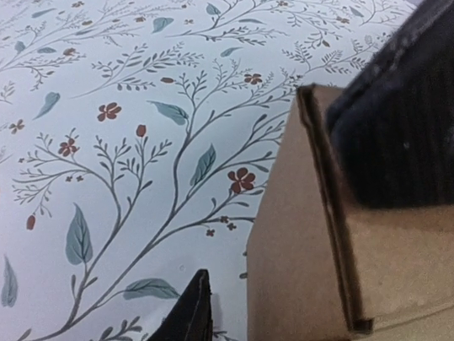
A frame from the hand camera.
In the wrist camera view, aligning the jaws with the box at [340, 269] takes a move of 1.4 centimeters to the right and 5.2 centimeters up.
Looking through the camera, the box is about 3.9 centimeters away.
